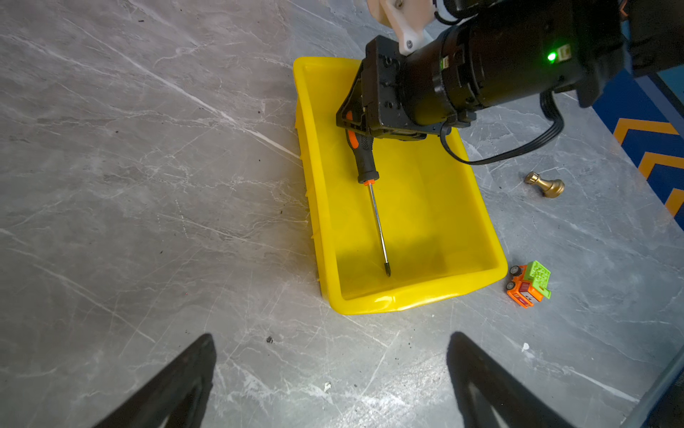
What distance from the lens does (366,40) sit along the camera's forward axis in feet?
1.314

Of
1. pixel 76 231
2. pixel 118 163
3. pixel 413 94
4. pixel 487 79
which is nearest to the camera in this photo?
pixel 487 79

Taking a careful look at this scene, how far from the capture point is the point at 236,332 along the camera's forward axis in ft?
0.727

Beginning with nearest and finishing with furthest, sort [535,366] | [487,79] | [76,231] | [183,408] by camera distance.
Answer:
[183,408]
[487,79]
[76,231]
[535,366]

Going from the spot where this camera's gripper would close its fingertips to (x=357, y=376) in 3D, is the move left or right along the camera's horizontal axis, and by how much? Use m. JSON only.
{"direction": "right", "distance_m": 0.022}

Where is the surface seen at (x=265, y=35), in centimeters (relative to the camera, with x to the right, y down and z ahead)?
(-10.2, -23.7, 34.9)

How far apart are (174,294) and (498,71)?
297 millimetres

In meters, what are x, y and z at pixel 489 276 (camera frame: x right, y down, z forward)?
(0.141, 0.057, 0.220)

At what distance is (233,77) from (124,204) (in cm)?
18.9

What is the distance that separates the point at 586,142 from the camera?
466mm

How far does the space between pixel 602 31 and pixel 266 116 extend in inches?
11.40

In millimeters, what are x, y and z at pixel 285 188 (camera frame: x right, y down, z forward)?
(-59, -24, 279)

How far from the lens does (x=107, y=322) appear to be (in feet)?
0.660

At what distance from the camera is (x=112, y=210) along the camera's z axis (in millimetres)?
229

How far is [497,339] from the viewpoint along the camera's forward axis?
0.933ft

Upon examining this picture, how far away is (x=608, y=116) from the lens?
1.792 ft

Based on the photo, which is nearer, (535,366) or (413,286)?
(413,286)

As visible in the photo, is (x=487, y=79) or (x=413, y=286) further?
(x=413, y=286)

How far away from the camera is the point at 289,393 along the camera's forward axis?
21.6 centimetres

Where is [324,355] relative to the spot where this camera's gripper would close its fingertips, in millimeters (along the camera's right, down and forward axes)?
(-10, 81, 139)

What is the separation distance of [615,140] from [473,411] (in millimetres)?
697

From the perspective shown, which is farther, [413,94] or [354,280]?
[354,280]

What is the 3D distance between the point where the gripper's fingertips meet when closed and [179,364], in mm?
52

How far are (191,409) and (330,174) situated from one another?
0.796 ft

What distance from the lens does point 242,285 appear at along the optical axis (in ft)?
0.771

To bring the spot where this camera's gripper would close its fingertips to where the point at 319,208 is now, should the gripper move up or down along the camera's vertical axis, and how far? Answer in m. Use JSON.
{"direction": "up", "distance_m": 0.053}

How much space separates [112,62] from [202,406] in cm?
36.4
